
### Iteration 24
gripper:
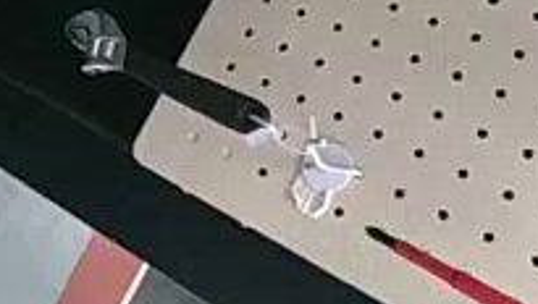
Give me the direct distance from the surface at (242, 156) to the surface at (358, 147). 8.0 centimetres
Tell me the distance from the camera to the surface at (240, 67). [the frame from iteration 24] 41.9 centimetres
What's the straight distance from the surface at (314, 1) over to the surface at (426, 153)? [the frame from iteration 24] 13.4 centimetres

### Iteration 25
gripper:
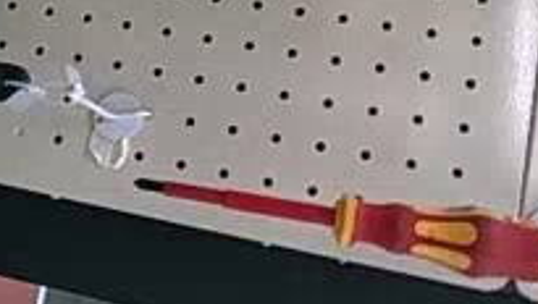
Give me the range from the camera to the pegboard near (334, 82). 37.8 centimetres

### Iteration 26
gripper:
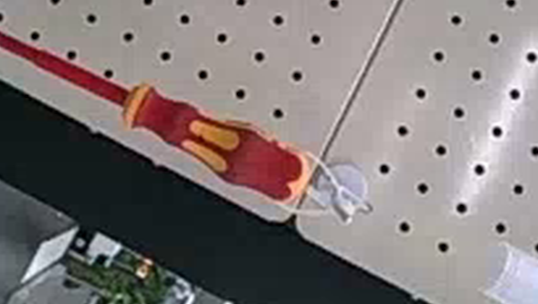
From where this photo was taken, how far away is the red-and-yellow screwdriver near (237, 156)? 28.5 centimetres
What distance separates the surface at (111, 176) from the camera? 42.0 centimetres
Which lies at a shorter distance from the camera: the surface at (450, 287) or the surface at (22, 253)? The surface at (450, 287)
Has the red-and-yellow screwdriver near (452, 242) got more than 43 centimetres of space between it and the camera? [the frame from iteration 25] Nope
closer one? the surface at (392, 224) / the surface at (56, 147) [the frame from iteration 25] The surface at (392, 224)
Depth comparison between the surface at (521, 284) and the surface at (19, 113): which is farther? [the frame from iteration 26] The surface at (19, 113)
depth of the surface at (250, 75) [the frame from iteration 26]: 39.0 centimetres
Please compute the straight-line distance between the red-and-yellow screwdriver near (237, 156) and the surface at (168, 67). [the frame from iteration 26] 12.8 centimetres
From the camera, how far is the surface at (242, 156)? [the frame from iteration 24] 41.0 centimetres
